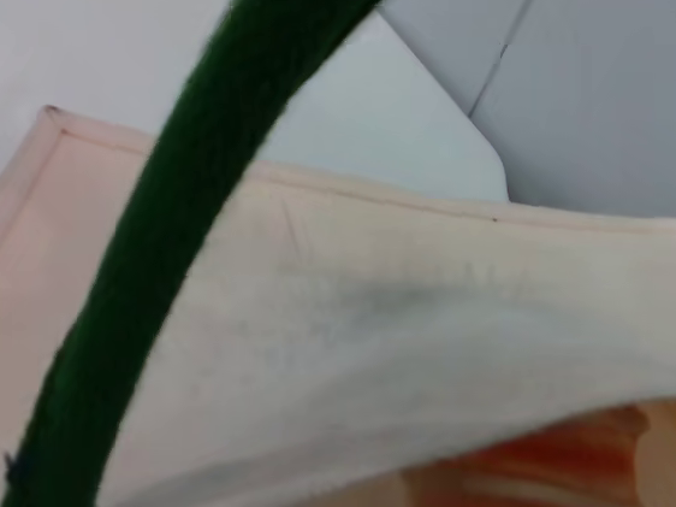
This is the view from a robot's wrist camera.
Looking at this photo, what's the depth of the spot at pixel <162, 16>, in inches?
18.5

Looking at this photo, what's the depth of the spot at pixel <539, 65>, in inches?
18.1

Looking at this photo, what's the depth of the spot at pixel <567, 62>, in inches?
17.3

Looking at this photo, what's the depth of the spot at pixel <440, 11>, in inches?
20.5

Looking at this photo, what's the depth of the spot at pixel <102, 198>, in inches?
14.1

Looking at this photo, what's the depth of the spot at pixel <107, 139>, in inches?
15.1

